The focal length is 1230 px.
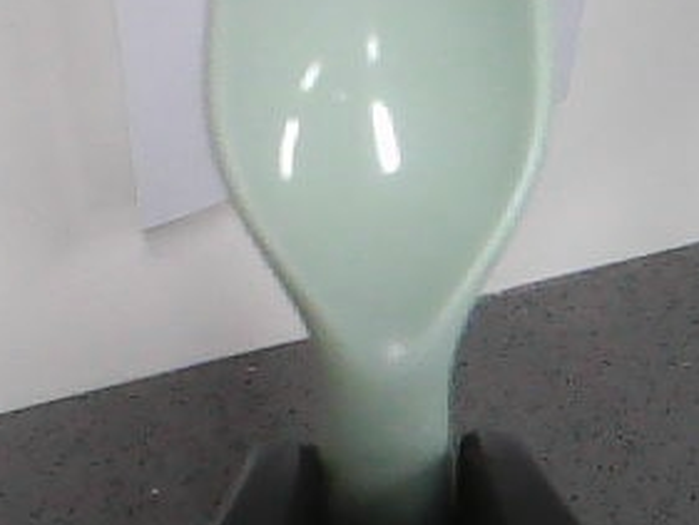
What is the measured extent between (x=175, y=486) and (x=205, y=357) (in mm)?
74

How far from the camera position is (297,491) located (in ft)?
0.344

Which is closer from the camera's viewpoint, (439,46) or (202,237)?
(439,46)

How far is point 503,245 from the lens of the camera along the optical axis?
11.4 cm

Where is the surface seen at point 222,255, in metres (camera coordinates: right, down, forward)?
(-0.056, -0.003, 0.546)

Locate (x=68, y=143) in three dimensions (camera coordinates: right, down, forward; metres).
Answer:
(-0.109, -0.046, 0.481)

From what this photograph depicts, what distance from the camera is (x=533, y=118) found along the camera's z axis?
0.117 metres

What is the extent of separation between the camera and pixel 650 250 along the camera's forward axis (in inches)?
24.66

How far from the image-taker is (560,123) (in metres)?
0.556

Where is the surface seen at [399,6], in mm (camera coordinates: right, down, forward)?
(5, -24, 114)

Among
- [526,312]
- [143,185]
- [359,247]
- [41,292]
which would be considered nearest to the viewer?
[359,247]

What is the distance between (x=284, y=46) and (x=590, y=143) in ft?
1.556

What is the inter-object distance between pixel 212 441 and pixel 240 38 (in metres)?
0.446

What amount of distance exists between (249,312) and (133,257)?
0.069 m

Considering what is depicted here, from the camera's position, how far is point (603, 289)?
24.00 inches

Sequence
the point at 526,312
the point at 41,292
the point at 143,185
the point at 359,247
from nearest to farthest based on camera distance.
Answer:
the point at 359,247
the point at 143,185
the point at 41,292
the point at 526,312

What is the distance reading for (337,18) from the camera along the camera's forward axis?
0.370ft

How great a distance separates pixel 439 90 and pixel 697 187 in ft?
1.718

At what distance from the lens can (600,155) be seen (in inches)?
22.73

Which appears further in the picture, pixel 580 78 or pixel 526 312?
pixel 526 312

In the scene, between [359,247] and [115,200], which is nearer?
[359,247]

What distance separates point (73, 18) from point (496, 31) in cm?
35.5

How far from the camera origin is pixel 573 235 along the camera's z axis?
60.6cm
